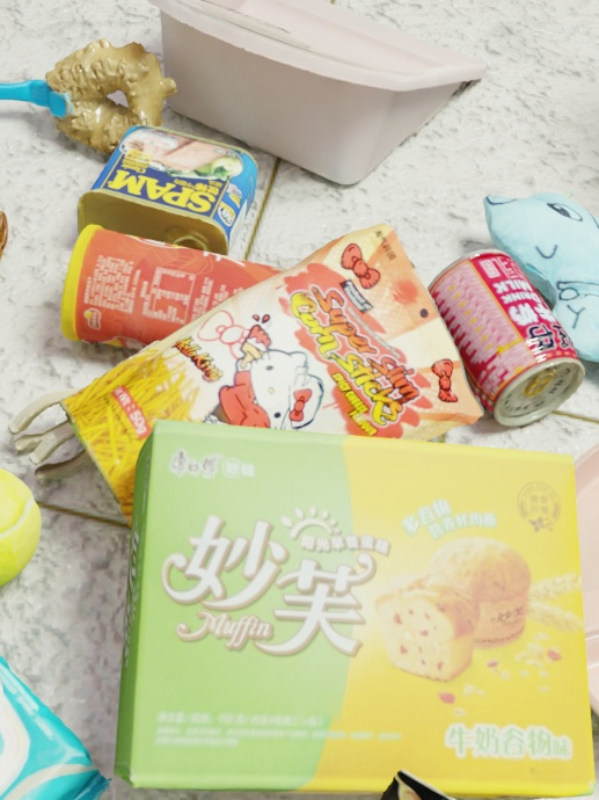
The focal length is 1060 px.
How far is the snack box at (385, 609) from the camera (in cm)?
49.5
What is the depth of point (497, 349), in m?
0.62
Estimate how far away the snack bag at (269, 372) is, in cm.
57.8
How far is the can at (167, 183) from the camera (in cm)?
70.8
